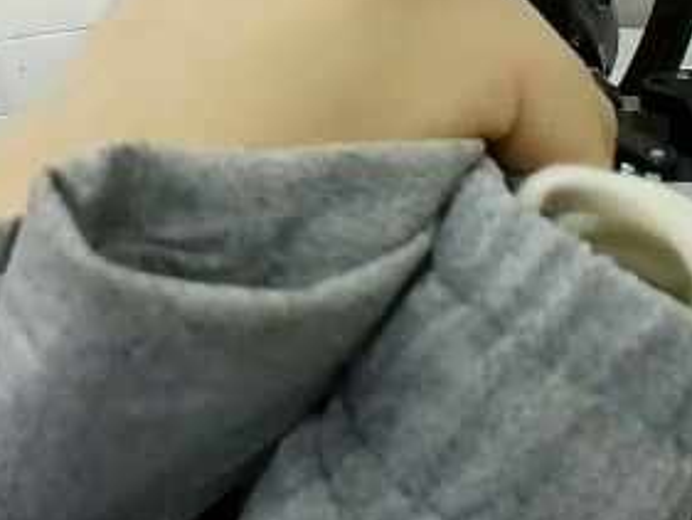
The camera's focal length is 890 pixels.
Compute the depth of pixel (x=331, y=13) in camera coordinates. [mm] 128
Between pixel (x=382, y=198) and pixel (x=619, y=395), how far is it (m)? 0.03
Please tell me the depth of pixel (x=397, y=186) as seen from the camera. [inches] 4
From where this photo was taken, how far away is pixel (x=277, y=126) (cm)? 12
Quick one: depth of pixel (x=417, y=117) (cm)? 13
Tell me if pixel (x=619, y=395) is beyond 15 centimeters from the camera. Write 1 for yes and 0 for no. 0
